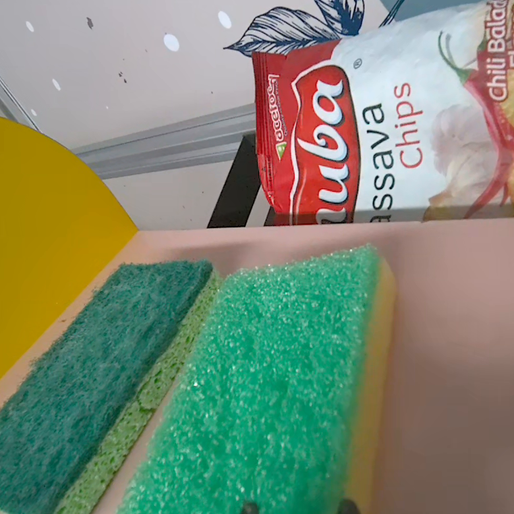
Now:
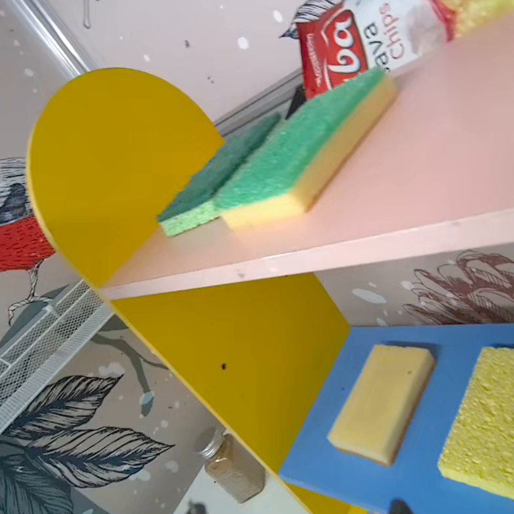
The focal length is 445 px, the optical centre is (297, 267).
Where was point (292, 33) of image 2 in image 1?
[243, 48]
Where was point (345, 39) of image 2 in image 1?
[330, 113]
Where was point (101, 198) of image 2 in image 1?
out of view
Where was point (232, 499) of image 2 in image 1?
out of view
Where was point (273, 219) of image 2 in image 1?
out of view
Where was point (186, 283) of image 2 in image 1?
out of view
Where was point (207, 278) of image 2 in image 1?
out of view
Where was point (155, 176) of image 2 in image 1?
out of view
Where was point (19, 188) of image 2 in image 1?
out of view
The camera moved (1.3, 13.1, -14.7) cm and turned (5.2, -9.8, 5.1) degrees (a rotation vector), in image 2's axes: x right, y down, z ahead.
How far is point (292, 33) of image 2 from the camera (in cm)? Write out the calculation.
Match in image 1: (243, 48)
Lens distortion: small, but non-square pixels can throw off triangulation
Estimated depth ≈ 55.3 cm
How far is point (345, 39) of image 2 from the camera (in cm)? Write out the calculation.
Match in image 1: (330, 113)
Lens distortion: small, but non-square pixels can throw off triangulation
Estimated depth ≈ 40.9 cm
